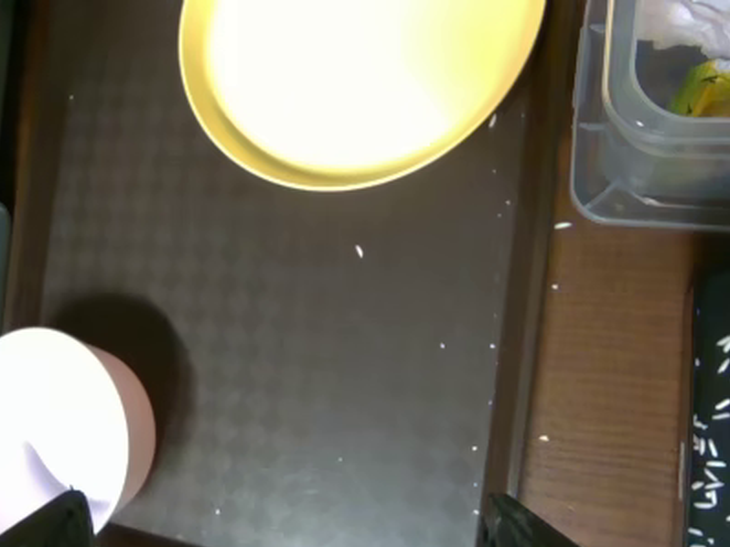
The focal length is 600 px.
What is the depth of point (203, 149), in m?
0.339
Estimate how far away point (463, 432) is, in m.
0.283
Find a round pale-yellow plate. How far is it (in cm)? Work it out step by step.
Position in the image: (343, 88)
Opposite edges: (187, 95), (504, 95)
Span in the image = 504 - 187 = 317 px
Real span ≈ 16.2 cm
Distance from the camera = focal length * real span / span in the image = 600 * 16.2 / 317 = 30.7 cm
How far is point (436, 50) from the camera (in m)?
0.292
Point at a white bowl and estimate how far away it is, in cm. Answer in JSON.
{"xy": [53, 412], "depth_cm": 35.9}
